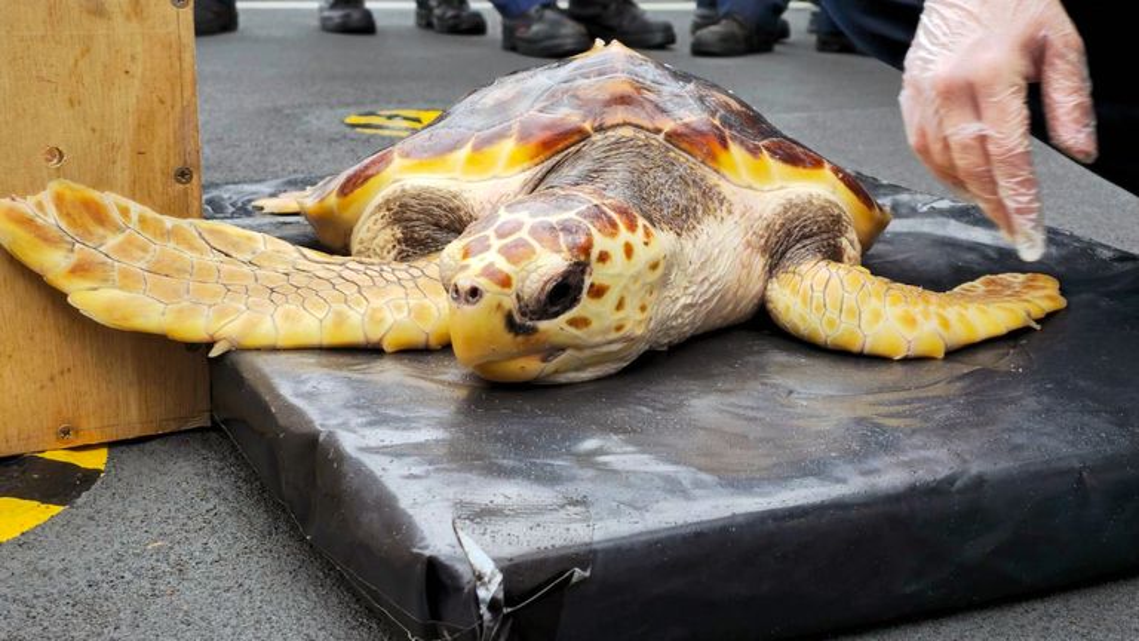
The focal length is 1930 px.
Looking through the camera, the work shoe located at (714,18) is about 3927 mm away.
